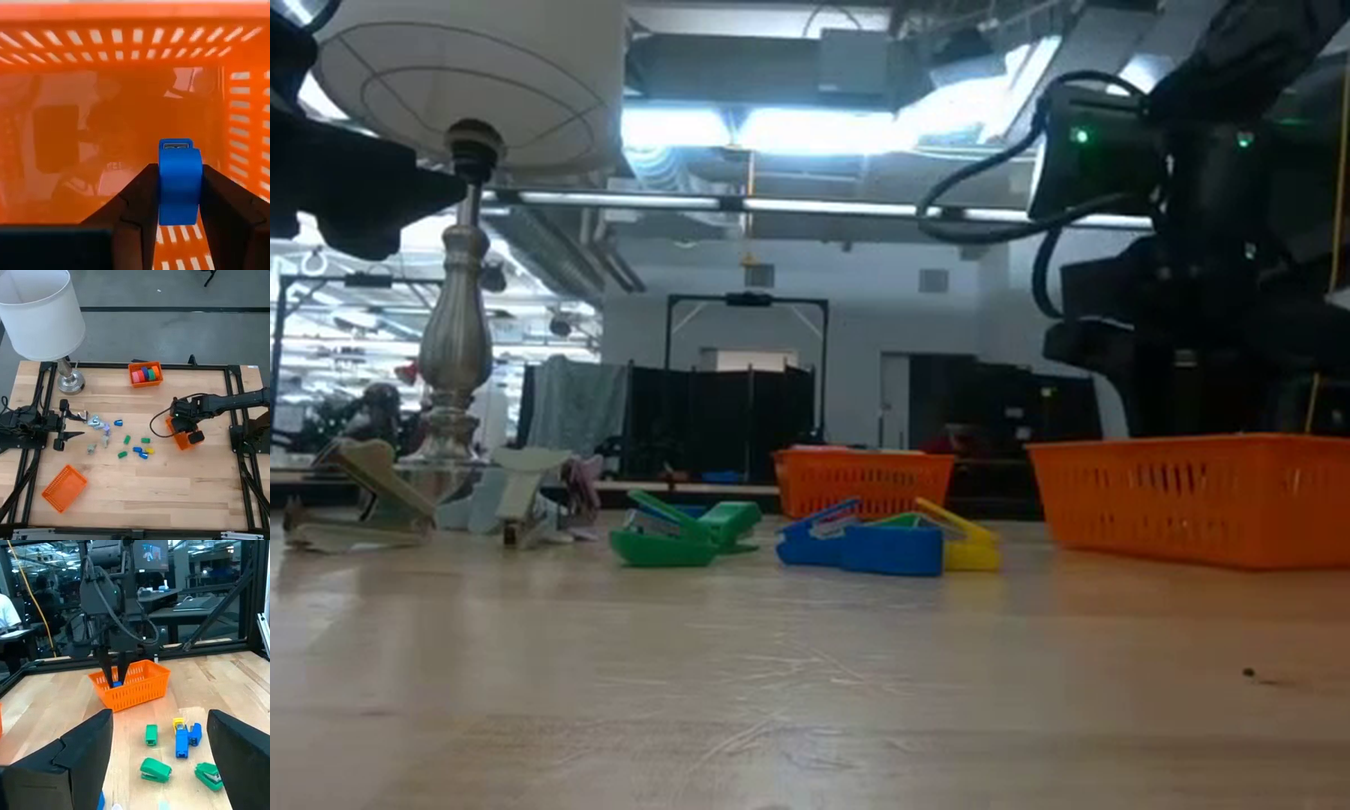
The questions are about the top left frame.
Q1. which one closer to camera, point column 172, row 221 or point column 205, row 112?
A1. Point column 172, row 221

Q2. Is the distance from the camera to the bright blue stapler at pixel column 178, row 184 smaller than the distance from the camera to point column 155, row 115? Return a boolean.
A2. True

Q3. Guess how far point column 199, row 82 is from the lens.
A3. Approximately 12.7 cm

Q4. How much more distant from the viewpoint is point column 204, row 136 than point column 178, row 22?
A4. Approximately 6.2 cm

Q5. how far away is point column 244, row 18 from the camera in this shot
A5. Approximately 6.9 cm

